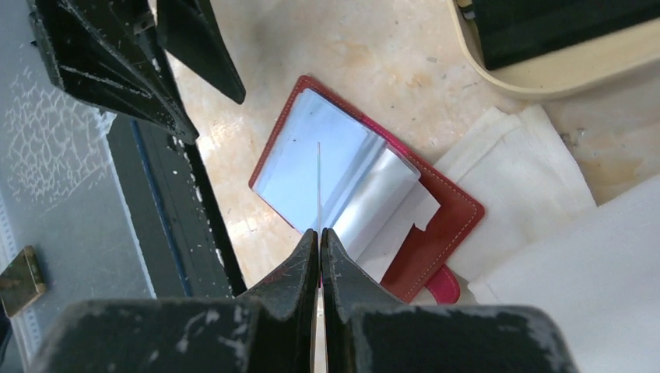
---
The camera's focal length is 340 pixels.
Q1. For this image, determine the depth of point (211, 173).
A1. 313 millimeters

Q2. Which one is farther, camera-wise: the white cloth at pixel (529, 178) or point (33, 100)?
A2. point (33, 100)

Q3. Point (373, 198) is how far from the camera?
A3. 218 millimeters

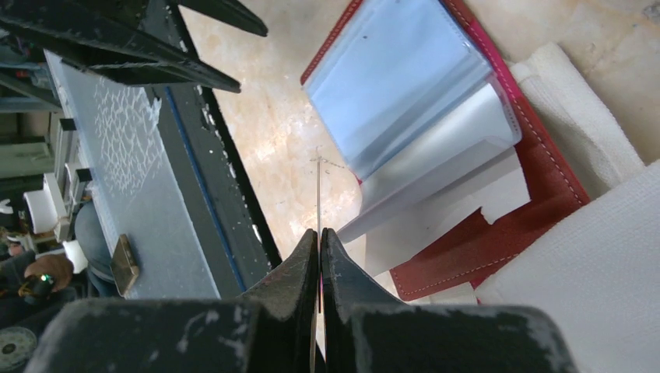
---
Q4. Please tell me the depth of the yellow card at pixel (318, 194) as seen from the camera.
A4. 244 millimeters

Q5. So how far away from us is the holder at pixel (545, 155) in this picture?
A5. 129 millimeters

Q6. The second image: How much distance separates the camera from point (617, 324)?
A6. 111 millimeters

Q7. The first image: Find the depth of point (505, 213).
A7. 184 millimeters

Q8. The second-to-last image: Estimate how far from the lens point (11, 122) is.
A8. 516 millimeters

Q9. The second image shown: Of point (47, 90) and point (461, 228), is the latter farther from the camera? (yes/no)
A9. no

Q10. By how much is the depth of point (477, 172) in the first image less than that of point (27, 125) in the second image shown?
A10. 4315 millimeters

